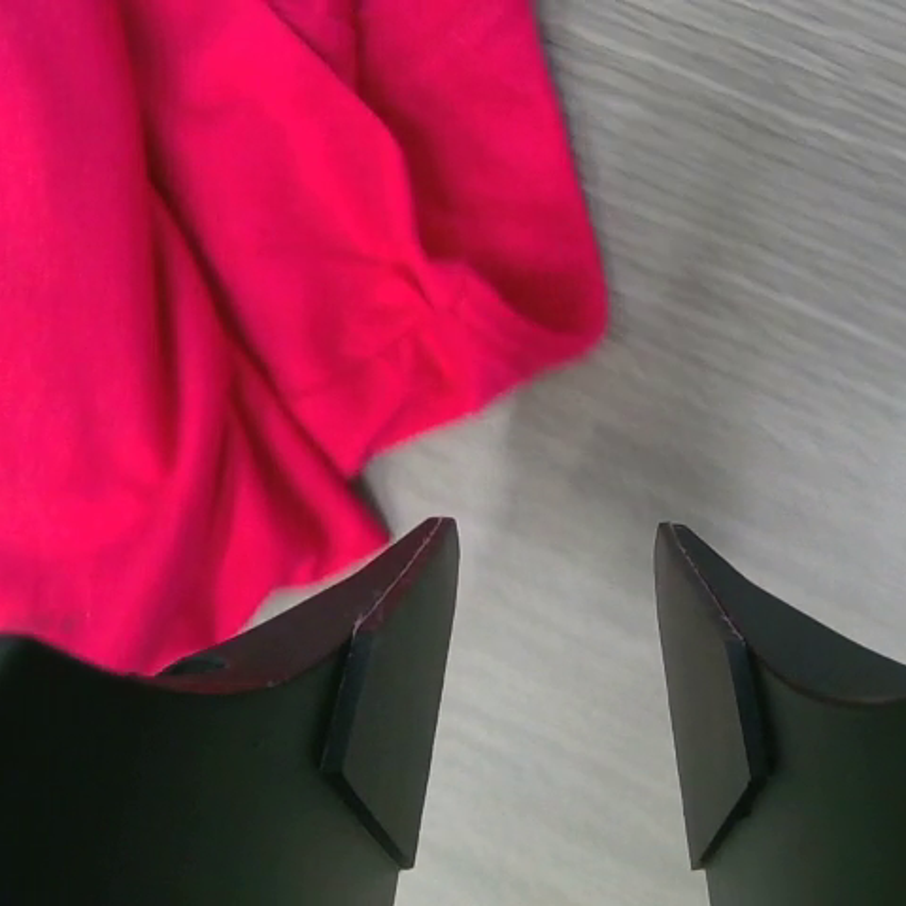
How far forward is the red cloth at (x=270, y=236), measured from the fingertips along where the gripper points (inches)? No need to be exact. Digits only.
2
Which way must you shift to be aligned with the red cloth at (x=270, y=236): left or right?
left
